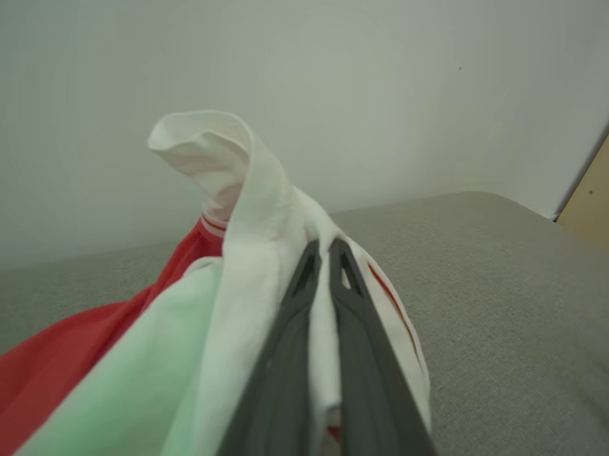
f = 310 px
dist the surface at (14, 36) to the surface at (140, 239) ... 26 cm
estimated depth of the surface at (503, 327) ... 29 cm
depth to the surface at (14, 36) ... 29 cm
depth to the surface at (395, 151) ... 59 cm
